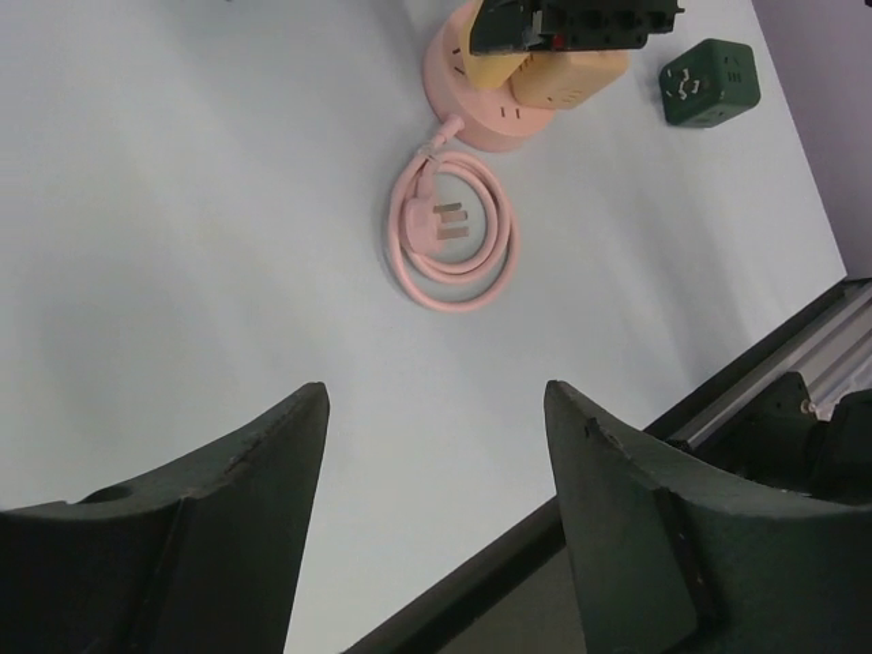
When the yellow plug near (555, 81) and the green plug near (710, 85) are slid together sideways, which edge of the yellow plug near (555, 81) makes contact, left or right?
a. right
b. left
Answer: a
Poking the green plug near (710, 85) so it drifts toward the yellow plug near (555, 81): left or right side, as the camera sees it?
a. left
b. right
Answer: b
